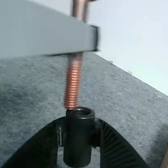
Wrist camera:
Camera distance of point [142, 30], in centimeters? 45.1 cm
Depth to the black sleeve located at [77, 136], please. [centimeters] 11.3 cm
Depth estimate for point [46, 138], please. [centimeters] 10.0 cm
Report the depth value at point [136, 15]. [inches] 17.7 in
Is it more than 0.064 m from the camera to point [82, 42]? yep
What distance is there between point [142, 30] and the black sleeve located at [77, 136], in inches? 15.9 in
